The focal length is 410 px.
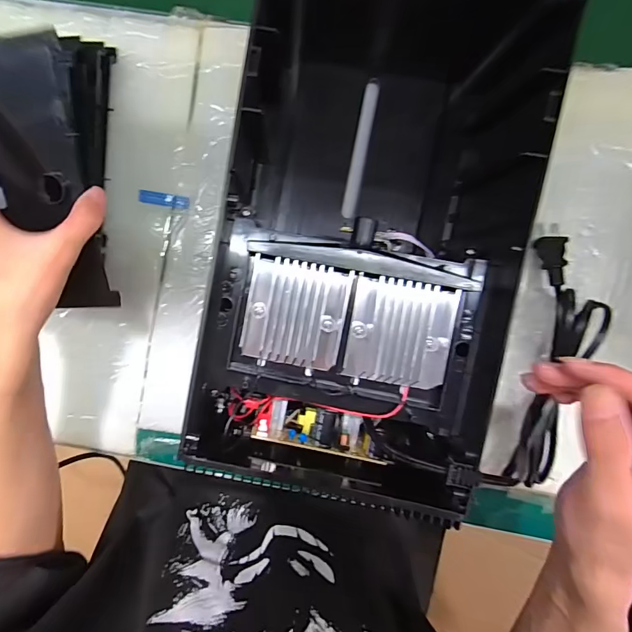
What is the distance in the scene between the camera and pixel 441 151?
0.39 m

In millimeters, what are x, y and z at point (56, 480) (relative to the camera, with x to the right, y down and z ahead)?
(-207, 130, 301)

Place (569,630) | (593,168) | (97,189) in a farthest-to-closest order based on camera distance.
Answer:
(593,168) → (569,630) → (97,189)

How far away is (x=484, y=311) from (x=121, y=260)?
1.035 feet

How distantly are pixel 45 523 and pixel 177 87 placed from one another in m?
0.40

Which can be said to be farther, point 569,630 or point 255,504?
point 255,504

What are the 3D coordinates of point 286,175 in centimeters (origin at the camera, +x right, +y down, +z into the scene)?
(-3.2, -13.1, 37.9)

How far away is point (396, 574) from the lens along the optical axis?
43.1 cm

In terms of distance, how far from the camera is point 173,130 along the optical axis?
372 mm

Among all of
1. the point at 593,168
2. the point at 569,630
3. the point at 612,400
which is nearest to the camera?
the point at 612,400

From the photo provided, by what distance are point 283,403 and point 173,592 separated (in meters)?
0.15

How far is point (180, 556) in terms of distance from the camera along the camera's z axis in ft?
0.99

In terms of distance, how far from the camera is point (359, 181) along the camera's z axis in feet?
1.28

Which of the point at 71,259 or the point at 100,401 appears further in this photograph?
the point at 100,401

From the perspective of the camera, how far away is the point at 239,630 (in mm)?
262

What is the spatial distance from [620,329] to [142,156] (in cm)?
46.9

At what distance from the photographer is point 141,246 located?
37.8 centimetres

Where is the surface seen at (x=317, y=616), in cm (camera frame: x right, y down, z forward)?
(-0.3, 18.7, 26.7)

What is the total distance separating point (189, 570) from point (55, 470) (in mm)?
129

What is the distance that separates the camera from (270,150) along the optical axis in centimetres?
36.7

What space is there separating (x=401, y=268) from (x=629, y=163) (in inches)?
10.70

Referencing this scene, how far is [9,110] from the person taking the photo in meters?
0.25

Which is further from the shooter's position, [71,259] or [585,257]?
[585,257]
